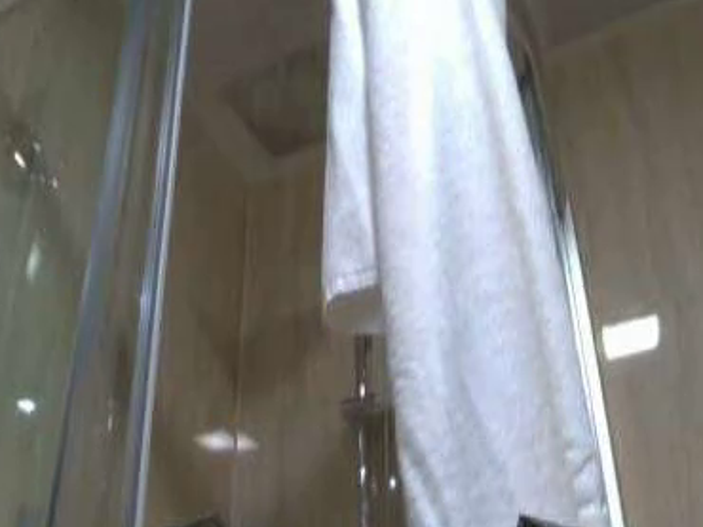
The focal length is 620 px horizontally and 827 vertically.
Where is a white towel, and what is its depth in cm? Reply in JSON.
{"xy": [441, 244], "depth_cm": 60.3}
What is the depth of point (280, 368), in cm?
160.1
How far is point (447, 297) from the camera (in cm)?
57.8
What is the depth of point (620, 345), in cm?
125.9
